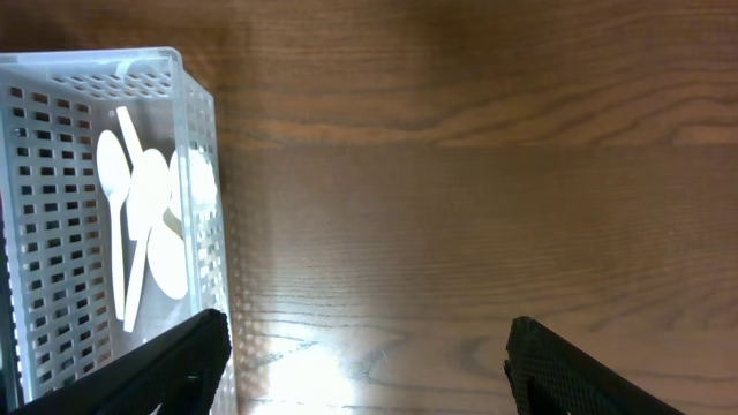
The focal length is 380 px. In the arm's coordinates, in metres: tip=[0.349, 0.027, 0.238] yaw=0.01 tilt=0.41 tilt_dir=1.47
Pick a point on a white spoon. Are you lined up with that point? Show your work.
White spoon: pixel (147, 203)
Going straight down, the gripper lands at: (354, 237)
Offset right in the picture ≈ -0.180 m
Offset up in the picture ≈ 0.030 m
Picture right, in the arm's axes = (cos(yaw), sin(yaw)) = (cos(0.01), sin(0.01)) = (1.000, 0.010)
Picture up, in the arm's axes = (-sin(yaw), cos(yaw)) = (-0.010, 1.000)
Move = offset right * picture right + offset up * picture up = -0.180 * (1.000, 0.010) + 0.030 * (-0.010, 1.000) = (-0.180, 0.028) m
Goal = tip + move = (0.349, 0.027) + (-0.180, 0.028) = (0.169, 0.055) m
Length of the move = sqrt((-0.180)^2 + 0.028^2) = 0.182 m
Lined up (within 0.02 m)? 0.182 >= 0.02, so no
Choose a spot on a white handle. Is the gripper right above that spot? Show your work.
White handle: pixel (132, 140)
Going straight down, the gripper lands at: (354, 237)
Offset right in the picture ≈ -0.190 m
Offset up in the picture ≈ 0.084 m
Picture right, in the arm's axes = (cos(yaw), sin(yaw)) = (cos(0.01), sin(0.01)) = (1.000, 0.010)
Picture up, in the arm's axes = (-sin(yaw), cos(yaw)) = (-0.010, 1.000)
Move = offset right * picture right + offset up * picture up = -0.190 * (1.000, 0.010) + 0.084 * (-0.010, 1.000) = (-0.191, 0.082) m
Goal = tip + move = (0.349, 0.027) + (-0.191, 0.082) = (0.158, 0.109) m
Length of the move = sqrt((-0.191)^2 + 0.082^2) = 0.208 m
Lined up (within 0.02 m)? 0.208 >= 0.02, so no
